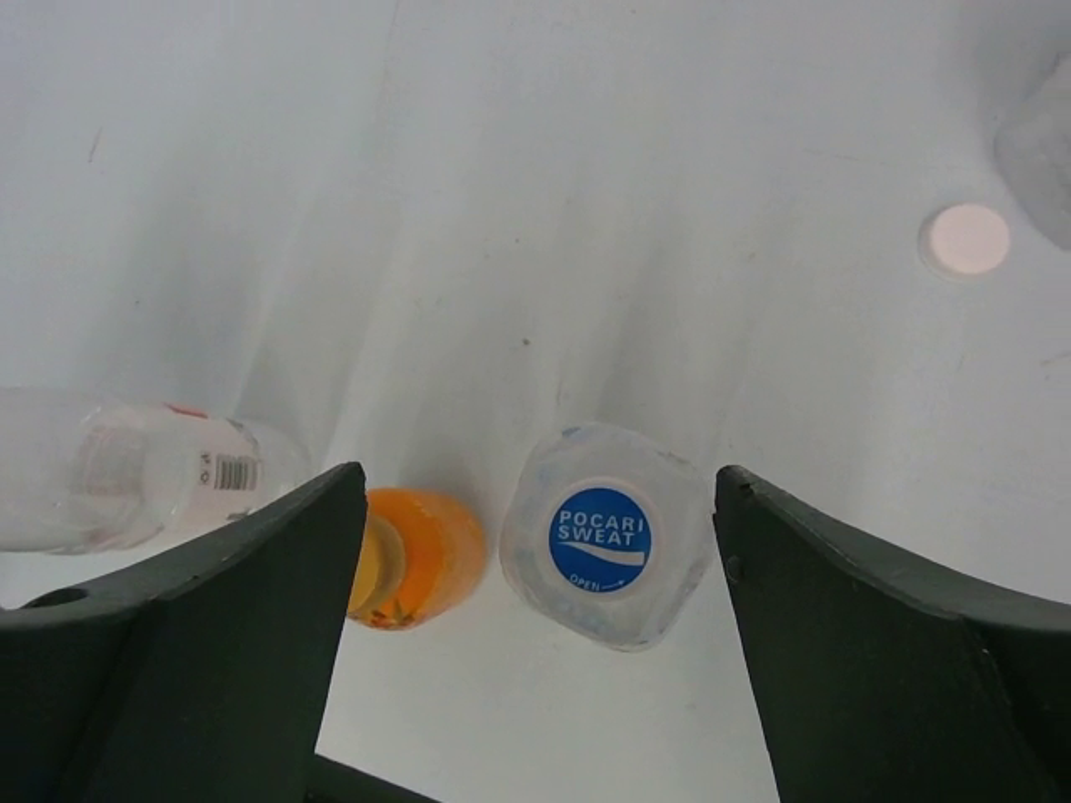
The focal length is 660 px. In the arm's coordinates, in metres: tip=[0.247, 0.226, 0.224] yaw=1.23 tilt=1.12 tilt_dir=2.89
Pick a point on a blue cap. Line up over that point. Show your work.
Blue cap: pixel (599, 537)
Where the gripper would land: (547, 485)
Error right in the image ≈ 0.013 m
Error up in the image ≈ -0.012 m
Image right, in the arm's axes = (cos(yaw), sin(yaw)) = (cos(1.23), sin(1.23)) = (0.334, 0.942)
Image up, in the arm's axes = (-sin(yaw), cos(yaw)) = (-0.942, 0.334)
Move = error right · image right + error up · image up = 0.013 · (0.334, 0.942) + (-0.012) · (-0.942, 0.334) = (0.016, 0.008) m
New position = tip + move = (0.247, 0.226) + (0.016, 0.008) = (0.263, 0.234) m
Distance to move = √(0.016² + 0.008²) = 0.018 m
Lined up before moving (within 0.02 m)? 0.018 < 0.02, so yes
